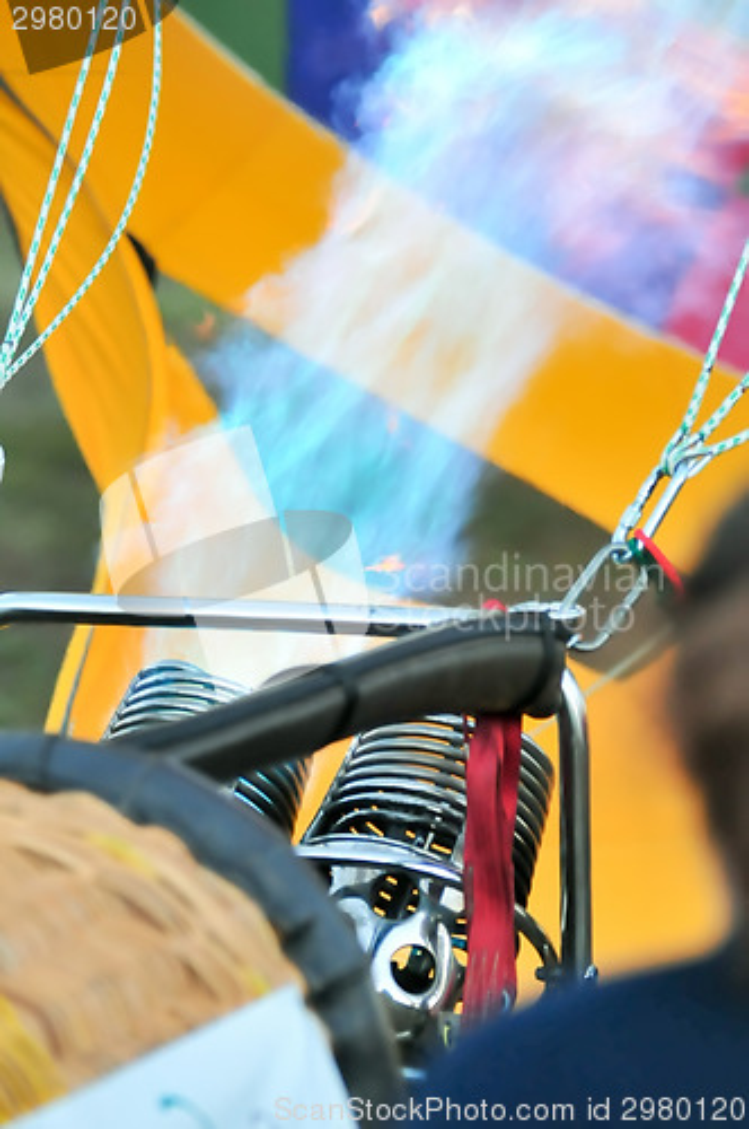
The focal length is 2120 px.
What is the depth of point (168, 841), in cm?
151.2
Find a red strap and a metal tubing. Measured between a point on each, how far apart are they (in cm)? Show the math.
Red strap: at (490, 863), depth ~ 209.1 cm
Metal tubing: at (576, 834), depth ~ 233.5 cm
Offset across the image ~ 10.8 cm
Depth offset = 233.5 - 209.1 = 24.4 cm
Straight-line distance = sqrt(offset across the image**2 + depth offset**2) = sqrt(10.8**2 + 24.4**2) = 26.7 cm
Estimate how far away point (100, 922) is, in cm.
145.1
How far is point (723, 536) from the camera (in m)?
1.614
